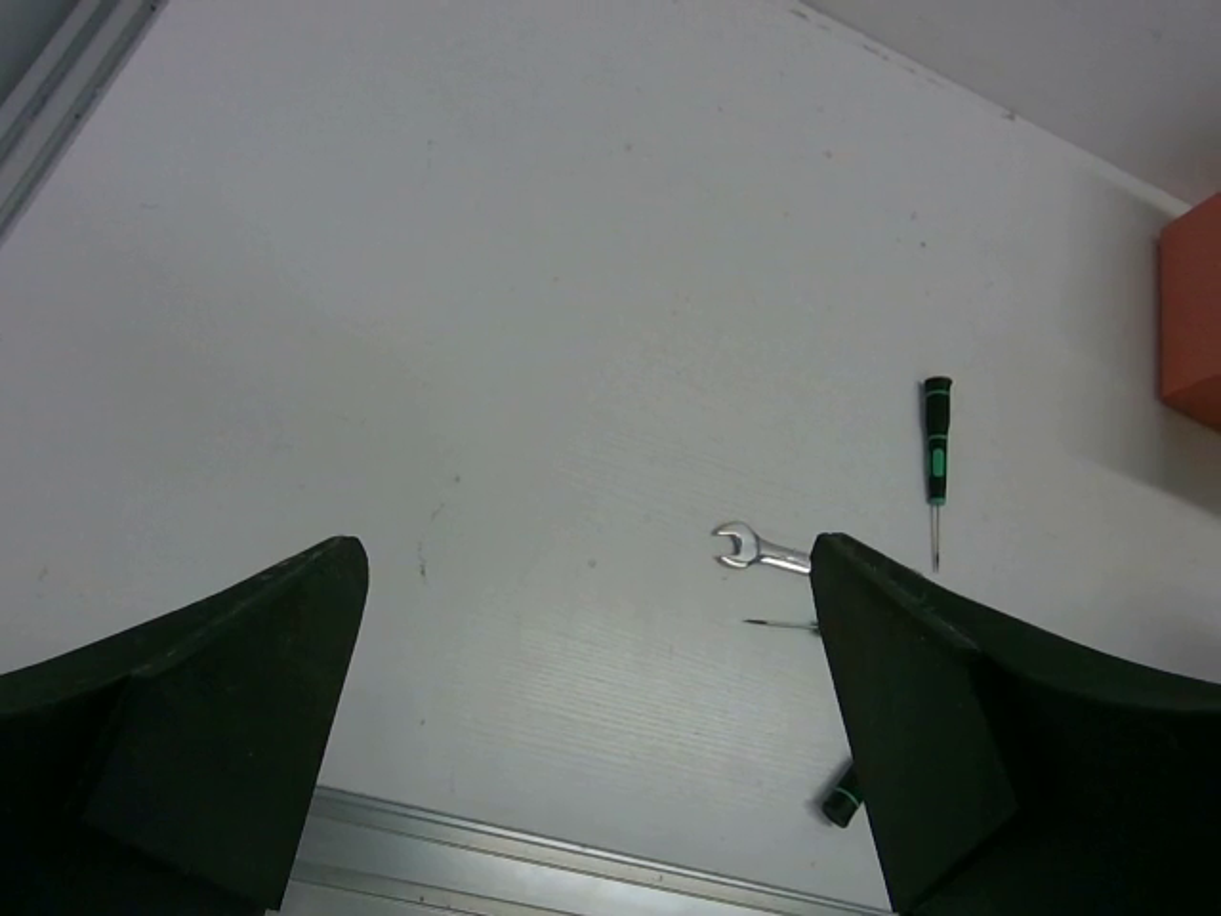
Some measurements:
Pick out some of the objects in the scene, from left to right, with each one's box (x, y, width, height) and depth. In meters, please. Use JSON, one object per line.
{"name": "silver wrench", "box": [714, 521, 97, 55], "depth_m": 0.463}
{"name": "black and green screwdriver", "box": [921, 376, 31, 196], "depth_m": 0.541}

